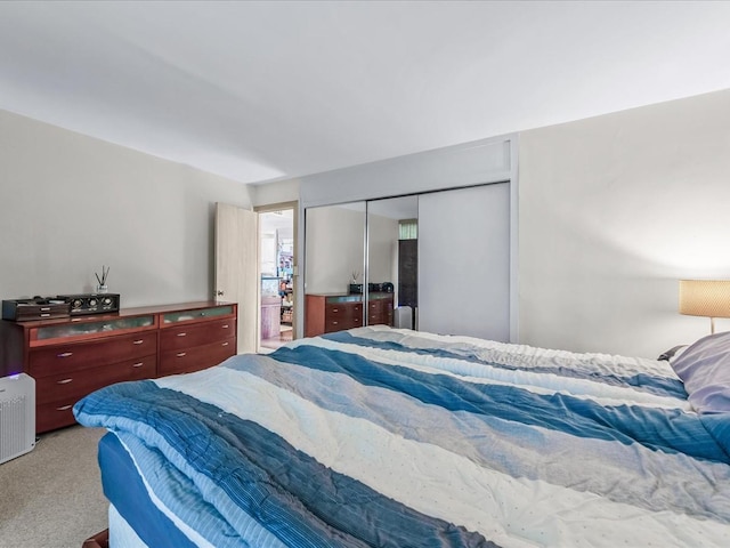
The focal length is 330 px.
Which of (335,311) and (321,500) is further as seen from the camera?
(335,311)

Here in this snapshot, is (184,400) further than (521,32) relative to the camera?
No

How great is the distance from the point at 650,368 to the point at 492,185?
2048mm

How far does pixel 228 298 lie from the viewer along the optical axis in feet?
14.3

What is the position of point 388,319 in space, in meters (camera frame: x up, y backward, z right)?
(-0.54, -3.98, 0.28)

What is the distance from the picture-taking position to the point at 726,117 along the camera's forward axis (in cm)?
228

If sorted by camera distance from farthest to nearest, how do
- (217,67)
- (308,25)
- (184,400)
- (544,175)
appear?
(544,175) > (217,67) > (308,25) > (184,400)

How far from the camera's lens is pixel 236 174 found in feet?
14.3

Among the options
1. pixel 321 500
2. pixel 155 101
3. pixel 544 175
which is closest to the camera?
pixel 321 500

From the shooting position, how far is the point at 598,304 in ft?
8.81

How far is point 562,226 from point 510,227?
42 cm

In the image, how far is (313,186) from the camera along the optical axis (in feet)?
14.3

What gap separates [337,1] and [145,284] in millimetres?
3361

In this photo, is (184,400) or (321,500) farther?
(184,400)

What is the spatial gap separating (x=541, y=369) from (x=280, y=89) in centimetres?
239

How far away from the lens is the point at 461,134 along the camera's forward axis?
10.0 ft

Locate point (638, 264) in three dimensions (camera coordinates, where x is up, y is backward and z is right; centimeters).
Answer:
(7, -254, 209)

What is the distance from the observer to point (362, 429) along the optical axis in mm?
1035

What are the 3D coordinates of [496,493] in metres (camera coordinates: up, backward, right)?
(-0.51, -0.77, 0.31)

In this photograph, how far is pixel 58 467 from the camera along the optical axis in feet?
6.72

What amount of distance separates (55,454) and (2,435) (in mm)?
309

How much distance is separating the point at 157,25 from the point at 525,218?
9.60 feet

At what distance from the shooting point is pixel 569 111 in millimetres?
2623
